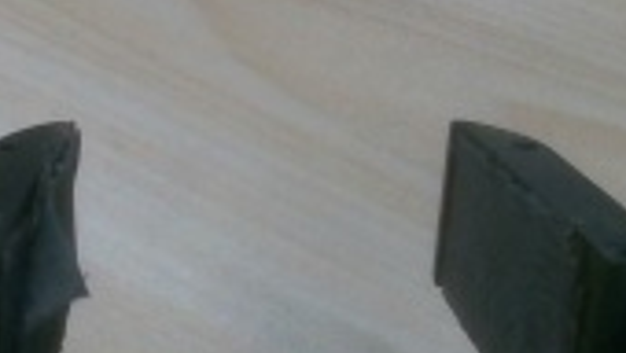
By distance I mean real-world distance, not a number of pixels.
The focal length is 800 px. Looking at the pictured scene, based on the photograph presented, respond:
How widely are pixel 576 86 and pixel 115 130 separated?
92mm

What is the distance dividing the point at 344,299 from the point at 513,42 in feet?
0.22

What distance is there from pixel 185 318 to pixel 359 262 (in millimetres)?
32

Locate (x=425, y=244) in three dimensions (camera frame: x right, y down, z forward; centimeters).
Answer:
(1.9, 1.2, 15.0)

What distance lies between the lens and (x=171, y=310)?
0.14 metres

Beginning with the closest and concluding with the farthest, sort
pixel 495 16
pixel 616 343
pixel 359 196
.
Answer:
pixel 616 343, pixel 359 196, pixel 495 16

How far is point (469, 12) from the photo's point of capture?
175 mm

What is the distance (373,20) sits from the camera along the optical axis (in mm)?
172

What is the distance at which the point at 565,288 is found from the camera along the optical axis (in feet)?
0.26

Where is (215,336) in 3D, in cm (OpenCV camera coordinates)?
(-1.7, 2.8, 13.9)

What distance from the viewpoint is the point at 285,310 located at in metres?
0.14

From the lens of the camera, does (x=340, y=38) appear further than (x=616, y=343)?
Yes

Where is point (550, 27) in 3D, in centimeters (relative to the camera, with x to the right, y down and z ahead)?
(4.8, -3.1, 17.4)

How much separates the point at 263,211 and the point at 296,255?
0.035 feet

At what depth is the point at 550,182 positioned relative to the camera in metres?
0.09

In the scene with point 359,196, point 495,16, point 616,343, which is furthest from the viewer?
point 495,16

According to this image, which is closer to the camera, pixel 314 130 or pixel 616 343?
pixel 616 343

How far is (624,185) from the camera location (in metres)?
0.16

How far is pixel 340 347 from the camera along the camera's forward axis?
0.460ft

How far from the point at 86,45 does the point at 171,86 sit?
0.071 ft

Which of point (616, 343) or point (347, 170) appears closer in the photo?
point (616, 343)

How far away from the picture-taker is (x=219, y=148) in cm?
15.6
